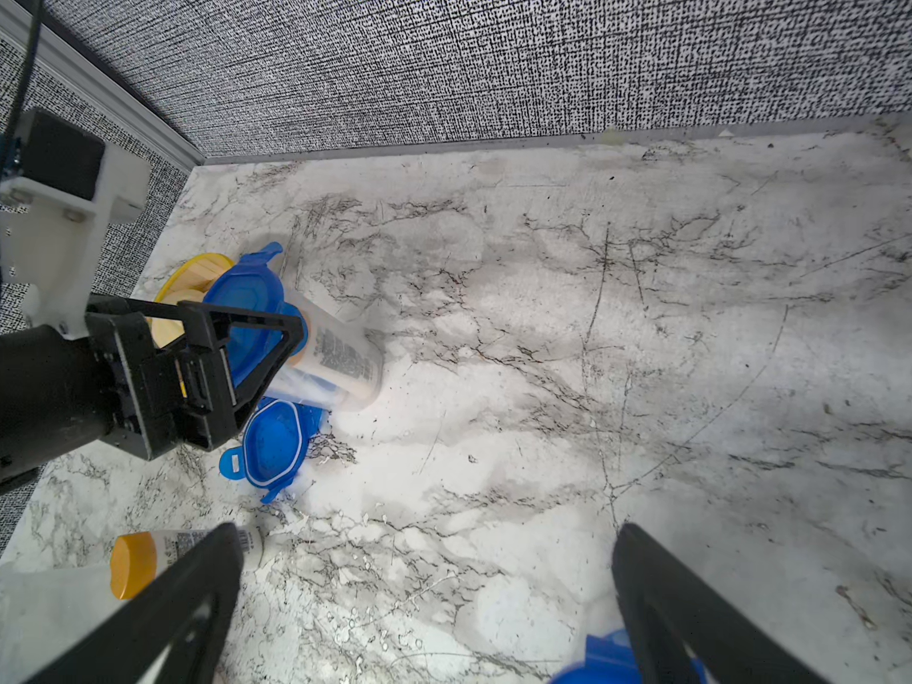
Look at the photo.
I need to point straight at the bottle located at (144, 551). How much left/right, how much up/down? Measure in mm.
For the TCP to aim directly at the bottle located at (144, 551), the required in-plane correction is 210 mm to the left and 172 mm down.

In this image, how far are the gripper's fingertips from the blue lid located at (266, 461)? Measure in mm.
The gap between the jaw tips and the blue lid located at (266, 461) is about 355 mm.

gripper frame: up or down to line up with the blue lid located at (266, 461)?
In the gripper's own frame, the vertical direction toward the blue lid located at (266, 461) is down.

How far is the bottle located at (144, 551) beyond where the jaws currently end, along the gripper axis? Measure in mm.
Depth-wise, along the approach, the bottle located at (144, 551) lies in front of the fingers by 119 mm.

